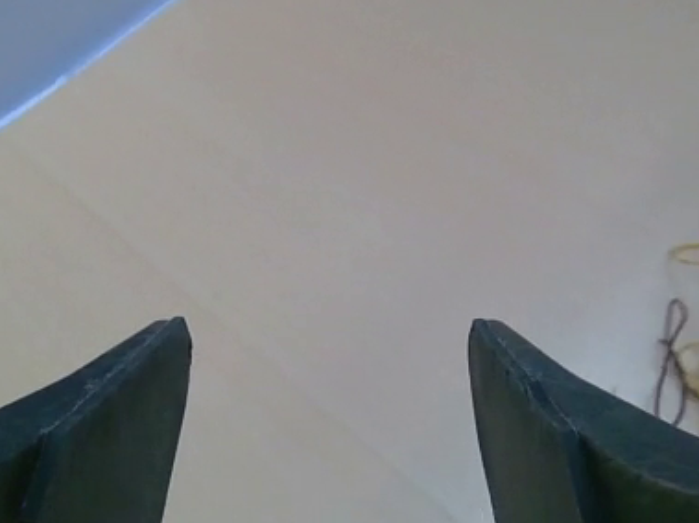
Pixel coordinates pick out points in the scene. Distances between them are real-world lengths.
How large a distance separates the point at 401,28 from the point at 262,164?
0.157 metres

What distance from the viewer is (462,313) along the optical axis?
403mm

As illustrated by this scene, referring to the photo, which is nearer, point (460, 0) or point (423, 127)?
point (423, 127)

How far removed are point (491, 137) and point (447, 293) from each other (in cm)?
12.2

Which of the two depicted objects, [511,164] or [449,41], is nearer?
[511,164]

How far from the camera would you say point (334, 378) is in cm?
39.3

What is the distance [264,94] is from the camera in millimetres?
524

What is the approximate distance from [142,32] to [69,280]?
23.9 cm

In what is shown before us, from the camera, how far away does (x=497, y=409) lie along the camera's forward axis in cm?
12.6

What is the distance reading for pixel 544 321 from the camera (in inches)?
15.50

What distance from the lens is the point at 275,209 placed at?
0.465 meters

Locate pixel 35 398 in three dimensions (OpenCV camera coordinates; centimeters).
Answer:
(-4.4, 1.9, 10.1)

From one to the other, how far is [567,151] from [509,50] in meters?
0.102

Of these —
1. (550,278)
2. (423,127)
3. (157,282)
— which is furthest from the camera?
(423,127)

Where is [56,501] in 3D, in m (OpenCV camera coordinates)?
(-0.035, 0.029, 0.086)

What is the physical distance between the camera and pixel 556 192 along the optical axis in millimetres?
439

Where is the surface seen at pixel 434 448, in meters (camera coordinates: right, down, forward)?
(0.043, 0.094, 0.364)

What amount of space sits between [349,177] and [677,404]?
23.5 cm

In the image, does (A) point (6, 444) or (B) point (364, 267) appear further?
(B) point (364, 267)

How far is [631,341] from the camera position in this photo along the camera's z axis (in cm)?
37.9

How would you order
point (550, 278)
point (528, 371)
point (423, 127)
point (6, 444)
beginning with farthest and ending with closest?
1. point (423, 127)
2. point (550, 278)
3. point (528, 371)
4. point (6, 444)

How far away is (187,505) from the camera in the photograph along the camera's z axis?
1.204 feet

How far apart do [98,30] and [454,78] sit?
292 mm
